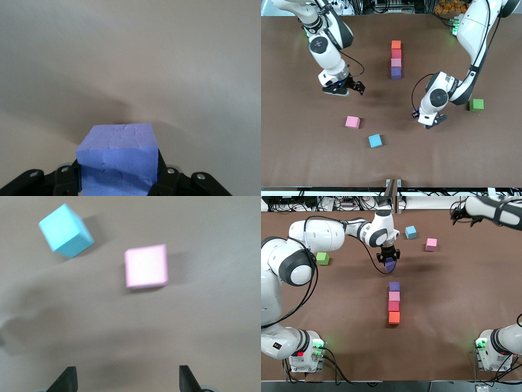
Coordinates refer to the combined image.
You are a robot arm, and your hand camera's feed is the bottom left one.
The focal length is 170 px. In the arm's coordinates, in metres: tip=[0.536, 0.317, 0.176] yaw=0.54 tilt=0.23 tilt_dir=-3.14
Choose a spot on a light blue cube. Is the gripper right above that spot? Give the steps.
Light blue cube: at (66, 230)
Going straight down, the gripper lands at: (151, 335)
Error right in the image ≈ -0.136 m
Error up in the image ≈ 0.187 m
Image right, in the arm's axes = (cos(yaw), sin(yaw)) = (cos(0.54), sin(0.54)) = (0.858, 0.514)
Image up, in the arm's axes = (-sin(yaw), cos(yaw)) = (-0.514, 0.858)
Move = error right × image right + error up × image up = -0.136 × (0.858, 0.514) + 0.187 × (-0.514, 0.858) = (-0.213, 0.091) m
Target = tip + move = (0.536, 0.317) + (-0.213, 0.091) = (0.323, 0.408) m
Length of the move = √((-0.213)² + 0.091²) = 0.232 m
Lined up (within 0.02 m)? 0.232 ≥ 0.02, so no
